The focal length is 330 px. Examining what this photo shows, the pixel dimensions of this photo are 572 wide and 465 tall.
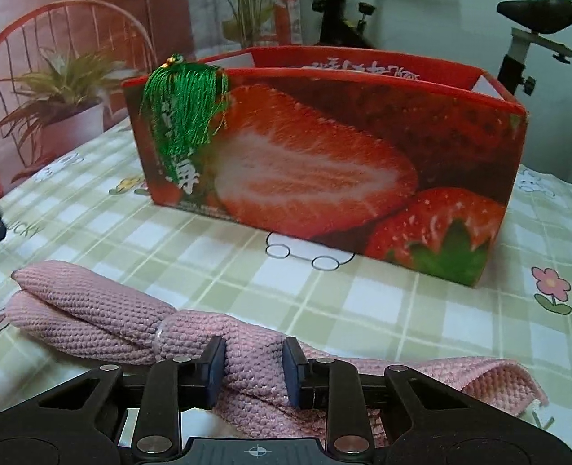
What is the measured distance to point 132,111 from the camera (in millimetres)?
265

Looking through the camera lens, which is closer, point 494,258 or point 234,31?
point 494,258

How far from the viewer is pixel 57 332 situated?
150 mm

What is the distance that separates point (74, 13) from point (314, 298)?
687 mm

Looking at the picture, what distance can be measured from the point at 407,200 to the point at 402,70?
0.762ft

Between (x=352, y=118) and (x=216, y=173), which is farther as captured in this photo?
(x=216, y=173)

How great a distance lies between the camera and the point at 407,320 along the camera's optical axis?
195 mm

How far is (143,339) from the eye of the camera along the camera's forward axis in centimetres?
14.0

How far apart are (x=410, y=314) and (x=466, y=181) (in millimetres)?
89

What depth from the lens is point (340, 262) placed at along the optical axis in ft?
0.791

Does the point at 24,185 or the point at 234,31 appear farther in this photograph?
the point at 234,31

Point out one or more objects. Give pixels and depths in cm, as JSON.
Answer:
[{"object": "checked tablecloth", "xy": [225, 277], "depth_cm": 23.3}, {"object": "green tassel", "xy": [184, 111], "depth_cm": 22.2}, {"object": "pink knitted cloth", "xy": [99, 313], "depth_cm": 14.7}, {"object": "printed backdrop", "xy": [59, 66], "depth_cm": 48.6}, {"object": "red strawberry-print box", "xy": [328, 169], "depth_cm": 21.6}]

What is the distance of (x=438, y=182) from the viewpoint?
0.187 metres

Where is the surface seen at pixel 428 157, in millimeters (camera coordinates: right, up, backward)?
(83, 45, -181)

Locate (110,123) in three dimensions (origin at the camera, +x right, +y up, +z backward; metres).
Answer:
(-0.369, 0.245, -0.627)

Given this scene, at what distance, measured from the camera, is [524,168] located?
40.0 cm

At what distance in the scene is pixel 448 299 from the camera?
20.6 centimetres

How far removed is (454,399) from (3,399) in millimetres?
246
